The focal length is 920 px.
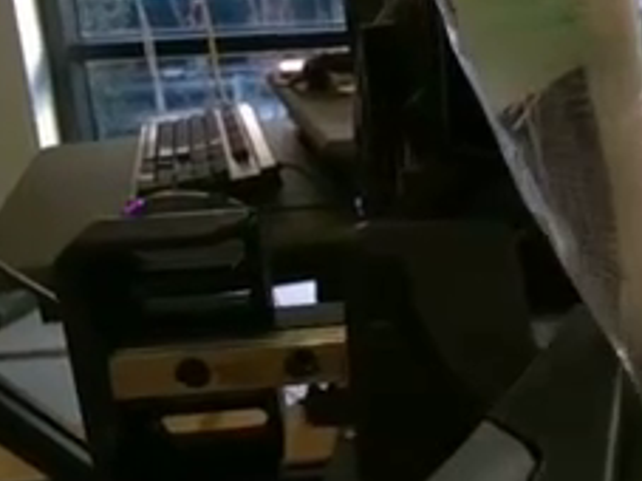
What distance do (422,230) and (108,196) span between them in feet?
3.12

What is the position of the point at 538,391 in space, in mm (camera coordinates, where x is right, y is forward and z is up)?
(19, 78, -13)

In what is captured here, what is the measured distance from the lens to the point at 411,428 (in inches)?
6.51

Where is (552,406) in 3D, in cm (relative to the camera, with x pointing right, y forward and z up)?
(1.9, 7.5, -1.4)

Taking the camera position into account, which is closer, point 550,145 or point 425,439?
point 550,145

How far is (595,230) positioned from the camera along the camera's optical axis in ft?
0.28

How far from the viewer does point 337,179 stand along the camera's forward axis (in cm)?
100.4

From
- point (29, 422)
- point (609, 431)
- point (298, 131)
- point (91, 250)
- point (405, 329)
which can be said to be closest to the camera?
point (609, 431)

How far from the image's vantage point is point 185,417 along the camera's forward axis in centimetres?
19.7

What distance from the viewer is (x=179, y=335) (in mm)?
192

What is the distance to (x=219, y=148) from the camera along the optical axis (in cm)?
113.9

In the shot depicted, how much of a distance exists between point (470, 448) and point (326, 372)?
11.4 cm

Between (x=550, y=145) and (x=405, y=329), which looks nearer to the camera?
(x=550, y=145)

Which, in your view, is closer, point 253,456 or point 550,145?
point 550,145

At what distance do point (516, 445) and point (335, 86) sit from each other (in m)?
1.15

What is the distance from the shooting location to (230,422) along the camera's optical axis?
0.20m

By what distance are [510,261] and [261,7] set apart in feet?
10.80

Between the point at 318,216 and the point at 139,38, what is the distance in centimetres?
269.9

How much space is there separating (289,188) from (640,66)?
916 mm

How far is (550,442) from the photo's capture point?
0.225 ft

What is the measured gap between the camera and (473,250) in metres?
0.16

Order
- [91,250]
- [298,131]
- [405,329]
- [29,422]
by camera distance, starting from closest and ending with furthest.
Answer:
[405,329]
[91,250]
[29,422]
[298,131]

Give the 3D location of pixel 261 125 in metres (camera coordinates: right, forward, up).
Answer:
(-0.070, 1.228, 0.147)
